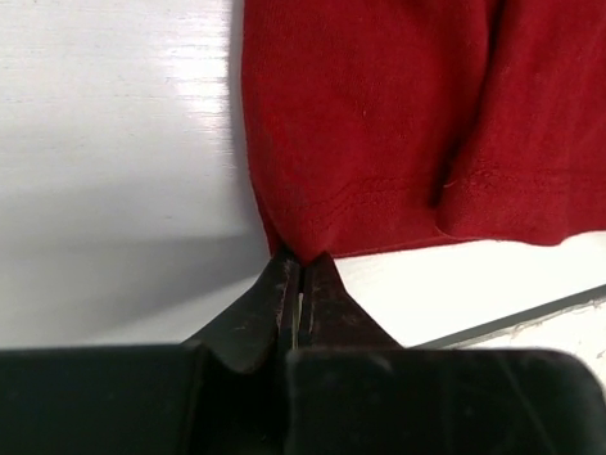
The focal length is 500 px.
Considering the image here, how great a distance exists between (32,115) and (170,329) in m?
0.070

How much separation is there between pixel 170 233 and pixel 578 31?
128 millimetres

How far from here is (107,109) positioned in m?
0.109

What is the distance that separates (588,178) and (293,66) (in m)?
0.135

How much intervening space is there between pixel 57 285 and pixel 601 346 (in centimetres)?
28.3

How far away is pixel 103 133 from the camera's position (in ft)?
0.364

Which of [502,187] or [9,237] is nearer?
[9,237]

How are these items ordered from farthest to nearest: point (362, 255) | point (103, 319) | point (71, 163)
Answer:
point (362, 255)
point (103, 319)
point (71, 163)

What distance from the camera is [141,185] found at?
0.396 feet

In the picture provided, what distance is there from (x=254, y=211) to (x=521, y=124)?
84 mm

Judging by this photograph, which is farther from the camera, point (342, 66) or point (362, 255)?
point (362, 255)

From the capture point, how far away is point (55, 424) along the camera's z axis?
0.033 meters

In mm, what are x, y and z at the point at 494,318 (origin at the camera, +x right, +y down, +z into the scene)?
(85, 40, 220)

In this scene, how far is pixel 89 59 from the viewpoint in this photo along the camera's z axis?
10.2 centimetres

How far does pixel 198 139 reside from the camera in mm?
121

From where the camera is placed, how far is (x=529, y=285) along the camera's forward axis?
21.9 cm

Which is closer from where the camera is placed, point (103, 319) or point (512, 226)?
point (103, 319)

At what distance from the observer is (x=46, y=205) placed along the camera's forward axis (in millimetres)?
114

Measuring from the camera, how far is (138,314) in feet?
0.456

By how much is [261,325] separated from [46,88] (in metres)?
0.064

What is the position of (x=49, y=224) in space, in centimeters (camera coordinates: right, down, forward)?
(-5.7, -0.1, 11.6)

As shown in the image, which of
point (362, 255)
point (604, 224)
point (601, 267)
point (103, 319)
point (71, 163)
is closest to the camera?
point (71, 163)

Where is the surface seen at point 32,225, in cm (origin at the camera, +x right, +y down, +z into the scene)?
(-6.0, -0.1, 11.5)
